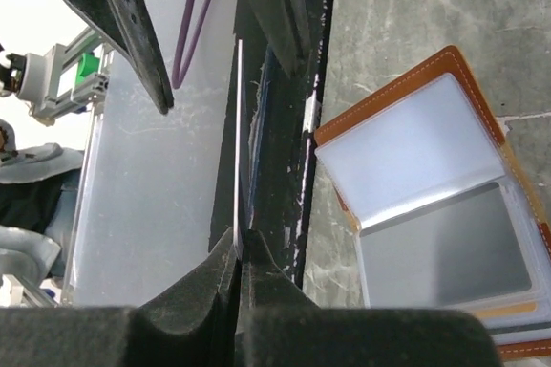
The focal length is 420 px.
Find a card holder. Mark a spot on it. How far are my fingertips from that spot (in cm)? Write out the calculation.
Where the fingertips would meet: at (243, 239), depth ≈ 14.9 cm
Card holder: at (458, 251), depth ≈ 20.8 cm
Ahead = object depth − fingertip depth = 20.8 − 14.9 = 5.9 cm
Right of the fingertips ≈ 10.6 cm
Down from the fingertips ≈ 1.4 cm
Distance = √(ahead² + right² + down²) = √(5.9² + 10.6² + 1.4²) = 12.2 cm
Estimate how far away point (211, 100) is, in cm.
44.7
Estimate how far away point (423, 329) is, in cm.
3.2
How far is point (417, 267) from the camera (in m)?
0.22
